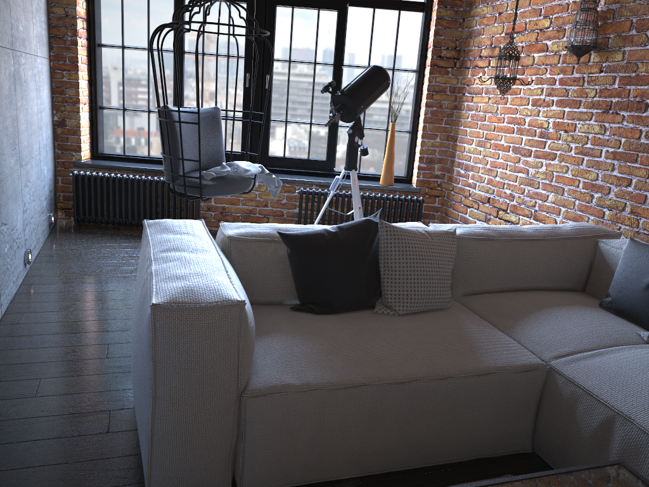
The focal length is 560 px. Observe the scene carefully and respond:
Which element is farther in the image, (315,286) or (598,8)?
(598,8)

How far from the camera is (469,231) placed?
2.69m

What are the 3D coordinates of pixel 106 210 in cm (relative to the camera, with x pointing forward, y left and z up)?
(468, 182, 31)

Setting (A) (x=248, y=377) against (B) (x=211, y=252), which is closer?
(A) (x=248, y=377)

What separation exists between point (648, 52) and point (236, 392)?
8.97 feet

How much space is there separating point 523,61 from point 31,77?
3.33m

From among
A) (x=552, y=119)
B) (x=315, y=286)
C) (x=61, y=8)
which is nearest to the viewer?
(x=315, y=286)

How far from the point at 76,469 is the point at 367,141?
135ft

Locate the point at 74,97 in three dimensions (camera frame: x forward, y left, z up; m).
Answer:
(4.70, 2.09, 1.25)

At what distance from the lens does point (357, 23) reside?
3994 centimetres

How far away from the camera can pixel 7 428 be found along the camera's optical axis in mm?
1997

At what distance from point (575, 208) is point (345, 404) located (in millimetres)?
2337

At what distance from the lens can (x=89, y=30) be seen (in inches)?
187

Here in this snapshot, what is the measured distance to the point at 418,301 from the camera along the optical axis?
7.45ft

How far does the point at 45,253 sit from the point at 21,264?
62 cm

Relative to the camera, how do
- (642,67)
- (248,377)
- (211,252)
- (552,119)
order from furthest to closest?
(552,119) > (642,67) > (211,252) > (248,377)

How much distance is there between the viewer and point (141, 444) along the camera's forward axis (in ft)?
5.60

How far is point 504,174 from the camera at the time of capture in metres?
4.09

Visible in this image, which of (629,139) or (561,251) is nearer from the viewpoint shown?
(561,251)

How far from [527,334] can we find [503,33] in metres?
2.70

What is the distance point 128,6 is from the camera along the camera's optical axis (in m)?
37.9

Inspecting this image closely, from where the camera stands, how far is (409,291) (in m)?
2.26

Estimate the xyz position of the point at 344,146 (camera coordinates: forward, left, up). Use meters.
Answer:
(42.18, -1.50, 7.53)
